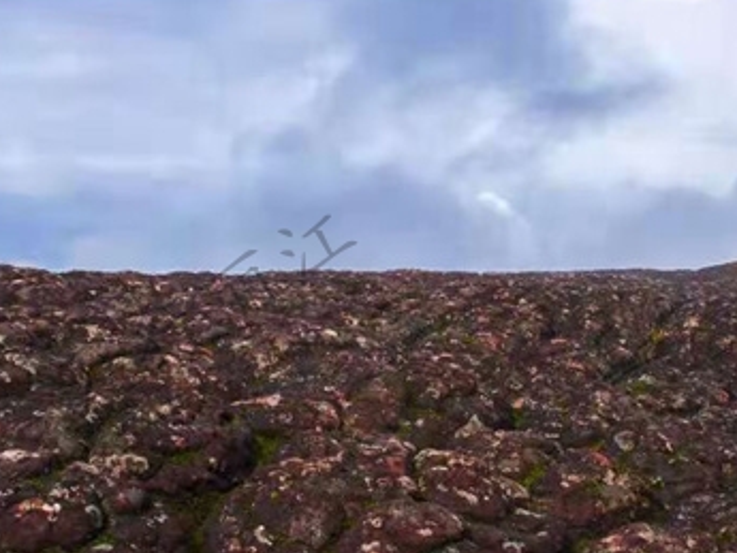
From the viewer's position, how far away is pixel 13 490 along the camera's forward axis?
1099cm

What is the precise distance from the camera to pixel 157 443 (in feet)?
39.6

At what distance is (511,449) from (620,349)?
5882 mm

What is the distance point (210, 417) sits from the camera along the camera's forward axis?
12.9 m

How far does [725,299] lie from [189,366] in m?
10.8

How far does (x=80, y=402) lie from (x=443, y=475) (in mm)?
3385

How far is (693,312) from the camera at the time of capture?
2045cm

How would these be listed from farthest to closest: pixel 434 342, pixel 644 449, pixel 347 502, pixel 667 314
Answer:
pixel 667 314, pixel 434 342, pixel 644 449, pixel 347 502

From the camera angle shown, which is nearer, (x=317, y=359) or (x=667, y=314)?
(x=317, y=359)

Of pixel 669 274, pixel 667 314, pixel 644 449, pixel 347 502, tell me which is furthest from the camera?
pixel 669 274

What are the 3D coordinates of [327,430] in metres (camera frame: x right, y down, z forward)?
(-0.38, 1.46, 13.17)

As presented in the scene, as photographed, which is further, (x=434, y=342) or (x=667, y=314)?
(x=667, y=314)

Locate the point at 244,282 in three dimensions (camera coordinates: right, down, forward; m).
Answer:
(-1.88, 0.10, 21.08)

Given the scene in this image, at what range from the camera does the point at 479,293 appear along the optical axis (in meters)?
20.2

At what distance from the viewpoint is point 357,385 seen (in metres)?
14.2

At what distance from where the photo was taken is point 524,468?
41.7 ft

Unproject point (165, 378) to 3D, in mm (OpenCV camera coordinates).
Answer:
(-2034, 1030, 13968)

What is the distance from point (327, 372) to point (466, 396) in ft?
4.89

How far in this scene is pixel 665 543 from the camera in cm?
1154

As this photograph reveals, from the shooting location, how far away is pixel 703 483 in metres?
13.6

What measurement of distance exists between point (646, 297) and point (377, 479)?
10.8 m

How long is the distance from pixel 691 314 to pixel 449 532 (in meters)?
10.3

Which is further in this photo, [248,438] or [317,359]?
[317,359]
